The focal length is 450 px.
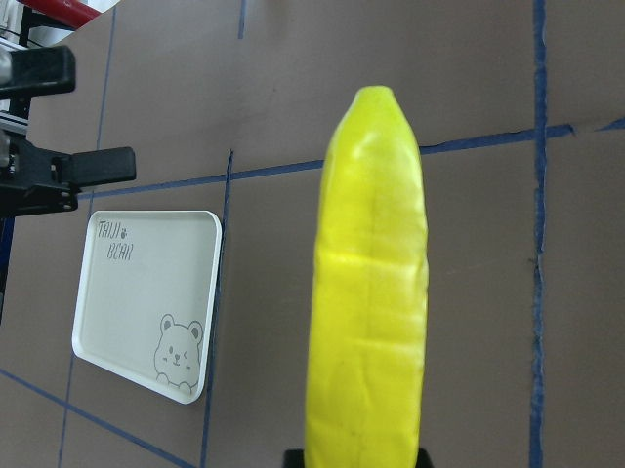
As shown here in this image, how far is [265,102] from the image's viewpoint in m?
0.606

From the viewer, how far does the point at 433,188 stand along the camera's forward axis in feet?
1.441

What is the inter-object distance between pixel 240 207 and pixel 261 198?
3.9 cm

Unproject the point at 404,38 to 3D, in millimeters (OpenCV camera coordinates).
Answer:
(97, -207, 481)

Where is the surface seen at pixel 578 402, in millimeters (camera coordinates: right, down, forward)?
(202, 129, 342)

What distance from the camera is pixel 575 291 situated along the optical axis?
353 mm

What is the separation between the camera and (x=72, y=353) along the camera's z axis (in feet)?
2.781

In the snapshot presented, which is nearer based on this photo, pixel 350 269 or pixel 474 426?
pixel 350 269

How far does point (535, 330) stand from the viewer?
0.367 metres

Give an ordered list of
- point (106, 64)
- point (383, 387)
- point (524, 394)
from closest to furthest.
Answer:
1. point (383, 387)
2. point (524, 394)
3. point (106, 64)

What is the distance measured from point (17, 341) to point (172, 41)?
2.503ft

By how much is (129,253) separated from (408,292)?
745 mm

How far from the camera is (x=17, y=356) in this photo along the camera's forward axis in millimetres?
1012

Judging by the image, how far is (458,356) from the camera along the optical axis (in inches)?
15.88

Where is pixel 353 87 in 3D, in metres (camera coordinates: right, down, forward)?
(0.045, -0.166, 0.516)

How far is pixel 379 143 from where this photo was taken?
0.344ft

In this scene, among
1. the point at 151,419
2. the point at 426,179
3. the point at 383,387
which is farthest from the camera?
the point at 151,419

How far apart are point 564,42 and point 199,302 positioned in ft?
1.705

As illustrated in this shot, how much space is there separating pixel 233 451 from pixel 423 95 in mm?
473

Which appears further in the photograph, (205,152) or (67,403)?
(67,403)

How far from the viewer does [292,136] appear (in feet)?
1.858

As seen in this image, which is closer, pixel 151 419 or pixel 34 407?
pixel 151 419

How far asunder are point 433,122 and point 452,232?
0.113 metres
